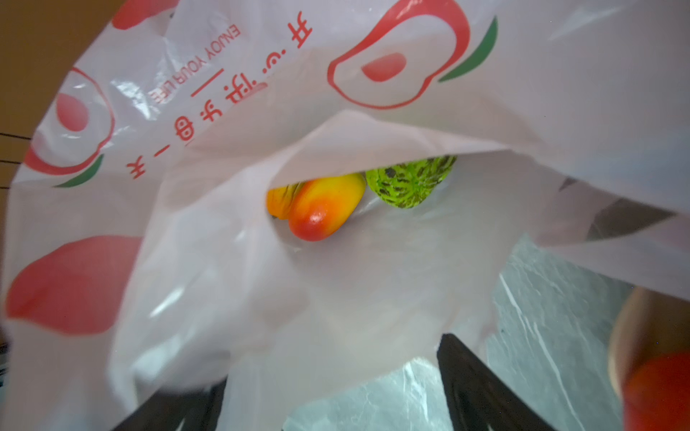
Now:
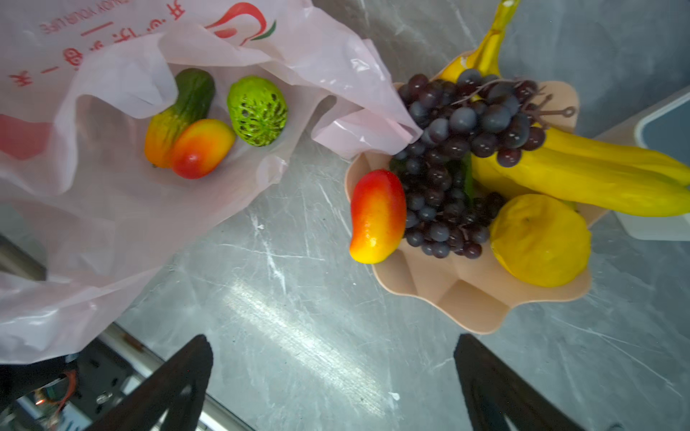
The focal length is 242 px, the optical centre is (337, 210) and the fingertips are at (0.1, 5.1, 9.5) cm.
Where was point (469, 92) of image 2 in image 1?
out of view
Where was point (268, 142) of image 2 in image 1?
[417, 203]
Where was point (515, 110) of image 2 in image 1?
out of view
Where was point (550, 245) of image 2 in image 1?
out of view
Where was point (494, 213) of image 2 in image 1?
out of view
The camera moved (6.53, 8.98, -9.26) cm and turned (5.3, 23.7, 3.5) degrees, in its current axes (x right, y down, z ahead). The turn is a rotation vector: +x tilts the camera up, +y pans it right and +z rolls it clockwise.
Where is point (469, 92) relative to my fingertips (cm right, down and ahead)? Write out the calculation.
In image 1: out of view, so can't triangulate
Estimated depth: about 20.0 cm
Right of the camera: about 10.9 cm
Down from the camera: about -9.1 cm
Offset = (right, down, depth) - fingertips = (10.9, -9.1, 20.0) - (0.1, 5.1, 9.5) = (10.8, -14.2, 10.5) cm
Is that point where the fingertips would close? no
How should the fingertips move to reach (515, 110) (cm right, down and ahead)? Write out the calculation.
In image 1: out of view, so can't triangulate
Estimated depth: about 17.3 cm
Right of the camera: about 12.8 cm
Down from the camera: about -6.7 cm
Offset = (right, down, depth) - fingertips = (12.8, -6.7, 17.3) - (0.1, 5.1, 9.5) = (12.7, -11.8, 7.8) cm
Is that point where the fingertips would close? no
